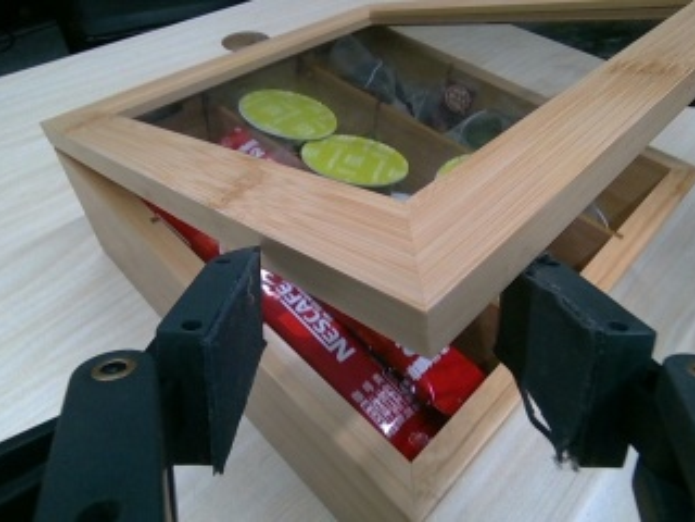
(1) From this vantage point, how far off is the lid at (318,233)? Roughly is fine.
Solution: 10 cm
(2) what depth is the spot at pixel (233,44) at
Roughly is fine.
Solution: 47 cm
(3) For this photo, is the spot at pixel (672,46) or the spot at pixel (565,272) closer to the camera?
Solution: The spot at pixel (565,272)
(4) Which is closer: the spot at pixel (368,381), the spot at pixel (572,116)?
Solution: The spot at pixel (572,116)
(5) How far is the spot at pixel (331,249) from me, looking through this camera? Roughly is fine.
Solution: 9 cm
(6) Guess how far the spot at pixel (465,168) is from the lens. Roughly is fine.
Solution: 11 cm
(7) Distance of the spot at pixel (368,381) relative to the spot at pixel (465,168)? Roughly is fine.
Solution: 8 cm
